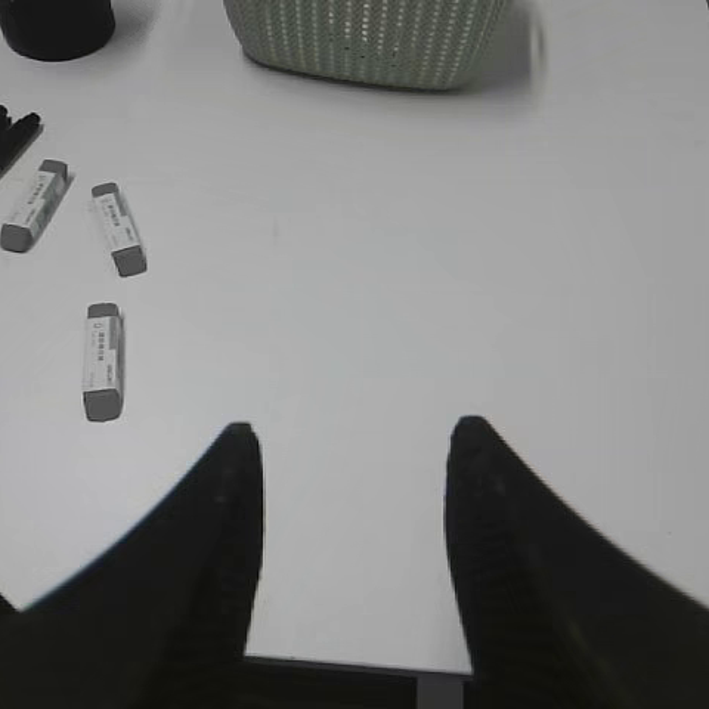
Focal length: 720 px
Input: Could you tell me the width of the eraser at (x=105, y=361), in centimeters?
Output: around 1.9 cm
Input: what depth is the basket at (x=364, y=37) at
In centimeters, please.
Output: around 45.3 cm
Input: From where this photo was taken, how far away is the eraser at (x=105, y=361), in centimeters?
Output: around 35.3 cm
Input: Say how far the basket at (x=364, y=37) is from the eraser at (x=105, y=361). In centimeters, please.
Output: around 25.4 cm
